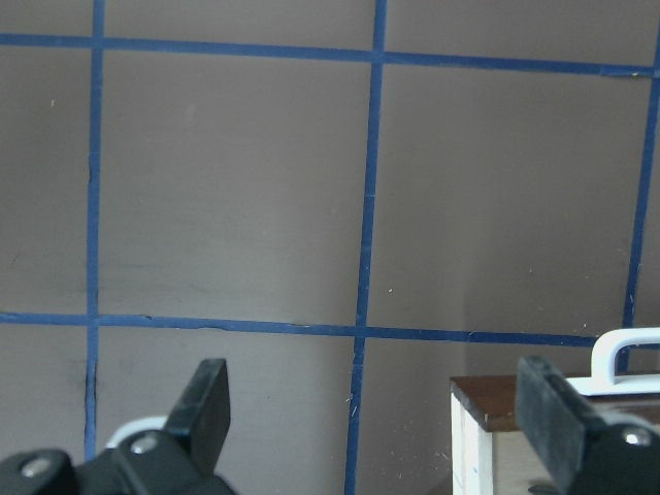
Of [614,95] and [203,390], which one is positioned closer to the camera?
[203,390]

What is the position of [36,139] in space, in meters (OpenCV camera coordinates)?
(-0.260, -0.092, 0.414)

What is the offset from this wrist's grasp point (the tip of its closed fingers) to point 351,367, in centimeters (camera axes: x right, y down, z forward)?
(0.0, 7.1, 27.4)

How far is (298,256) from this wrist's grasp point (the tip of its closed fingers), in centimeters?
27.1

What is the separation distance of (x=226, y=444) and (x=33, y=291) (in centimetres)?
22.0

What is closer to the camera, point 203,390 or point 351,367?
point 203,390

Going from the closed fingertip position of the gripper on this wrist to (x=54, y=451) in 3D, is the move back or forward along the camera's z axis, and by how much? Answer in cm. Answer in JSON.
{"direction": "back", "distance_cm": 6.1}

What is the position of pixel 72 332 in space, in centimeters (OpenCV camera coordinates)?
(-23.7, 7.7, 42.9)

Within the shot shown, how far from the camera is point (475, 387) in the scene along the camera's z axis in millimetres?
309

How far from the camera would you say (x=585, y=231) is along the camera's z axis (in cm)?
42.4

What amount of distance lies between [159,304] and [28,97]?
20.9cm

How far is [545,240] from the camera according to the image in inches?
16.73

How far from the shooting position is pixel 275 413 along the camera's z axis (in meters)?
0.436

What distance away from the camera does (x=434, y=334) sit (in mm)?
431

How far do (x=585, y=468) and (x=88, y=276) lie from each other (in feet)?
1.415

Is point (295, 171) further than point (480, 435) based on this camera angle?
Yes

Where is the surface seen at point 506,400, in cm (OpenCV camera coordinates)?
(9.8, 9.0, 27.9)

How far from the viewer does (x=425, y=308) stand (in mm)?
429

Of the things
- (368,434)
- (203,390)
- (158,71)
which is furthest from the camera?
(368,434)

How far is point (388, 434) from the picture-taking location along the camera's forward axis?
438 millimetres

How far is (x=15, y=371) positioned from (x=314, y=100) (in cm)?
36.0

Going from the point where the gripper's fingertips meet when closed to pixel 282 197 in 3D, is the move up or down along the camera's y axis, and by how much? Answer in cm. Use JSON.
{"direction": "up", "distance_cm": 8.1}

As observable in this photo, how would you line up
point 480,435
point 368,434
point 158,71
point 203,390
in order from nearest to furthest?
1. point 203,390
2. point 480,435
3. point 158,71
4. point 368,434

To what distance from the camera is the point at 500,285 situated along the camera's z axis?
1.404 ft

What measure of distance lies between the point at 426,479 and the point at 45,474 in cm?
41.5

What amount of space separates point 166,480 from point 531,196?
0.401 metres

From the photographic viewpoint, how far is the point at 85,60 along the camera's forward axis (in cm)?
40.9
